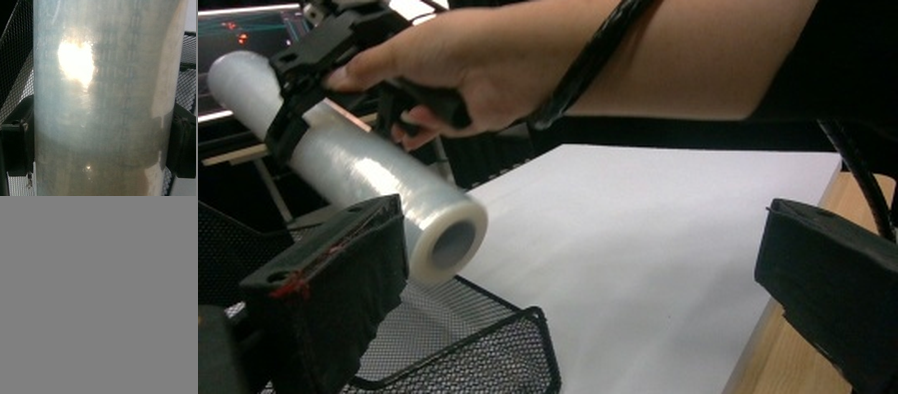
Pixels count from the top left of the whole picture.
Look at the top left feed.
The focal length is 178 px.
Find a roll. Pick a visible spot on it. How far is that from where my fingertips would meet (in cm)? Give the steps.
Where the fingertips would meet: pixel (91, 108), depth ≈ 11.2 cm
Roll: pixel (109, 98), depth ≈ 5.9 cm
Forward = object depth − fingertip depth = 5.9 − 11.2 = -5.3 cm
Right of the fingertips ≈ 0.2 cm
Down from the fingertips ≈ -0.6 cm
Total distance = √(forward² + right² + down²) = √((-5.3)² + 0.2² + (-0.6)²) = 5.3 cm
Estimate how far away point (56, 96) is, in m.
0.064
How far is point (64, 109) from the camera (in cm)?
6.3
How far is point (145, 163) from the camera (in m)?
0.067
